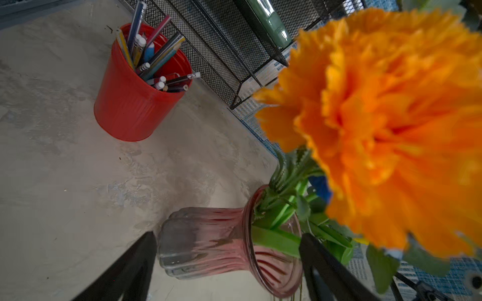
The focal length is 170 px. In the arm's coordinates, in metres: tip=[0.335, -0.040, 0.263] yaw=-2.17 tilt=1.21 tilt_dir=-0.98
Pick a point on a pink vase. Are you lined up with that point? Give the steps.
Pink vase: pixel (206, 246)
Where the gripper would land if lowered vertically: (114, 256)
Gap right in the picture ≈ 0.060 m
Gap up in the picture ≈ 0.007 m
Picture right, in the arm's axes = (cos(yaw), sin(yaw)) = (cos(-2.17), sin(-2.17)) = (-0.564, -0.826)
Picture up, in the arm's axes = (-sin(yaw), cos(yaw)) = (0.826, -0.564)
Move = gap right × picture right + gap up × picture up = 0.060 × (-0.564, -0.826) + 0.007 × (0.826, -0.564) = (-0.028, -0.054) m
Target = tip + move = (0.335, -0.040) + (-0.028, -0.054) = (0.307, -0.094) m
Length of the move = √((-0.028)² + (-0.054)²) = 0.061 m
Lined up (within 0.02 m)? 0.061 ≥ 0.02, so no
